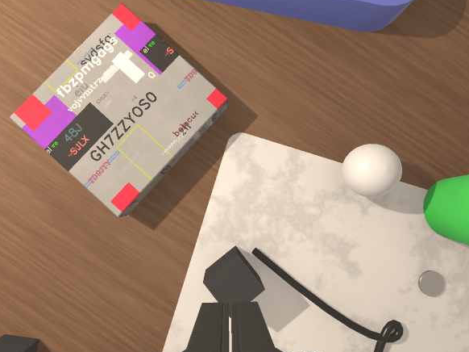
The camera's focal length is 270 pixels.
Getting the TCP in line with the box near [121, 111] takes 8.0 cm to the left and 11.7 cm up.
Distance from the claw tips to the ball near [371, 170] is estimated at 13.7 cm.
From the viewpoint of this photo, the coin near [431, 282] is 21.8 cm away.
